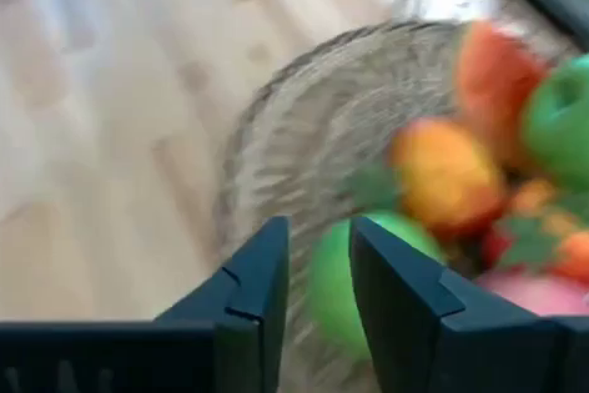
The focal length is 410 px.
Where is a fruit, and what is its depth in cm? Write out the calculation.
Position in the image: (501, 71)
Edge pixels: (490, 148), (507, 35)
Apparent size = sqrt((507 - 490)^2 + (148 - 35)^2) = 114 px
True size ≈ 7.7 cm
Distance = focal length * true size / apparent size = 410 * 7.7 / 114 = 27.7 cm
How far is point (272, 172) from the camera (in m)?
0.321
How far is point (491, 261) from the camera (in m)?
0.239
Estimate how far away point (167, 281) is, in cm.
28.7
